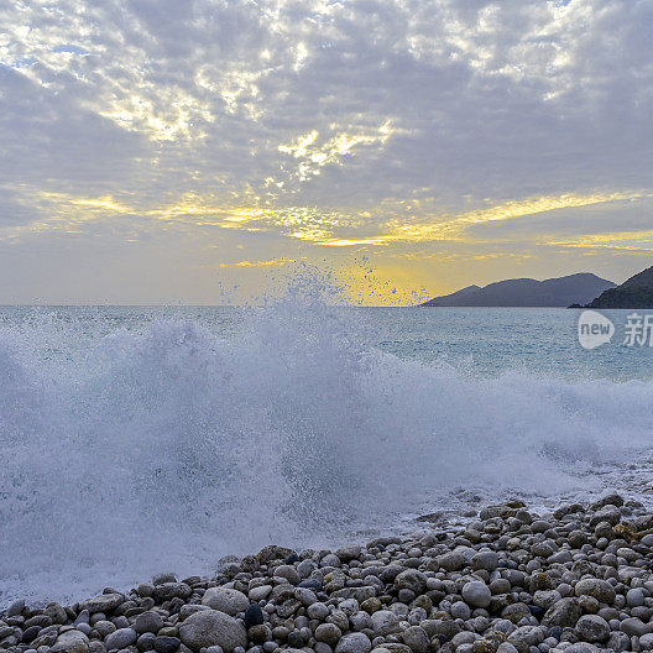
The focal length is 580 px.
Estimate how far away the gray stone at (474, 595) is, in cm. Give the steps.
Opposite edges: (461, 594), (491, 594)
Physical size ≈ 20.0 cm
Apparent size = 491 - 461 = 30 px
Depth = focal length × physical size / apparent size = 580 × 20.0 / 30 = 386.7 cm
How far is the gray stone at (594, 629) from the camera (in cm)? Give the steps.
Opposite edges: (574, 629), (610, 629)
Physical size ≈ 20.7 cm
Apparent size = 610 - 574 = 36 px
Depth = focal length × physical size / apparent size = 580 × 20.7 / 36 = 333.5 cm
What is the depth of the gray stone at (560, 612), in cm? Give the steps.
Opposite edges: (545, 613), (582, 613)
Physical size ≈ 22.4 cm
Apparent size = 582 - 545 = 37 px
Depth = focal length × physical size / apparent size = 580 × 22.4 / 37 = 351.1 cm
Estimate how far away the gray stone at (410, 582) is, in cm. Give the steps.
Opposite edges: (394, 582), (426, 582)
Physical size ≈ 22.1 cm
Apparent size = 426 - 394 = 32 px
Depth = focal length × physical size / apparent size = 580 × 22.1 / 32 = 400.6 cm
